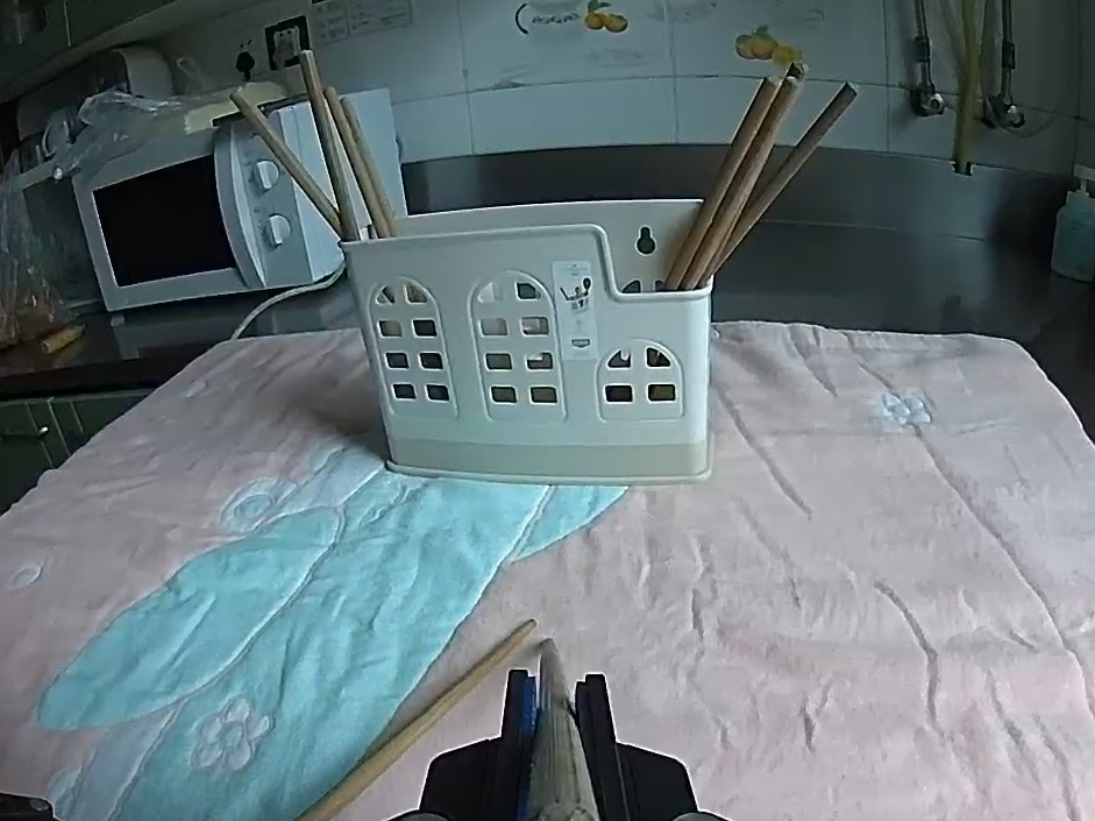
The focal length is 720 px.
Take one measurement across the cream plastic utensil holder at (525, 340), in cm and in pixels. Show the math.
Actual size ≈ 15.9 cm
Opposite edges: (526, 205), (532, 481)
Size in the image = √((532 − 526)² + (481 − 205)²) = 276 px
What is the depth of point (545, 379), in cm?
37.3
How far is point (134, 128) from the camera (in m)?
0.813
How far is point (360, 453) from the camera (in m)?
0.459
